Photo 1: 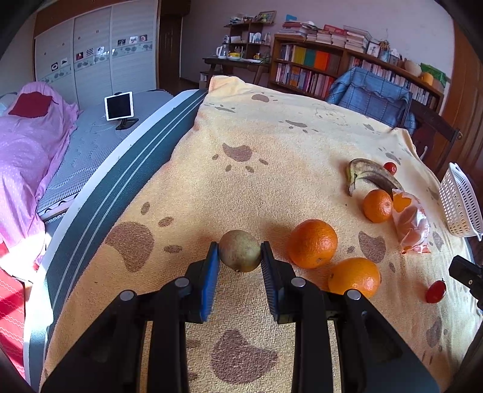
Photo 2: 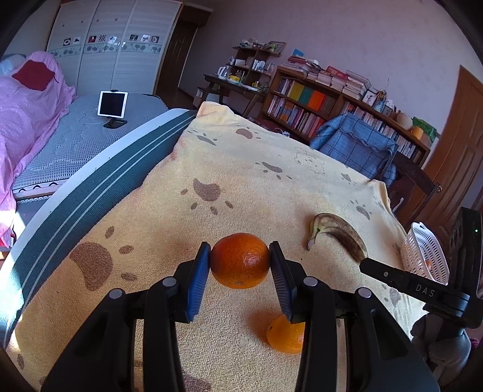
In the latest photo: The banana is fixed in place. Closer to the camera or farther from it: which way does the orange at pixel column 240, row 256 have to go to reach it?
farther

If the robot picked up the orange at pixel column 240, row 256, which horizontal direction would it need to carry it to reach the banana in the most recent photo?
right

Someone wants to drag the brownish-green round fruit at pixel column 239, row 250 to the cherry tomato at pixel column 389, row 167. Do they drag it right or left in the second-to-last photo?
right

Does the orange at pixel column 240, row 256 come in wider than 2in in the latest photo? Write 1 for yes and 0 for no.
0

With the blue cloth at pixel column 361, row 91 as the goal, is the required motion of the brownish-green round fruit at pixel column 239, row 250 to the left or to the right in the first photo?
right

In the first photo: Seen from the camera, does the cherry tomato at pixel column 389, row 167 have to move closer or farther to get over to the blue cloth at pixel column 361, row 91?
farther

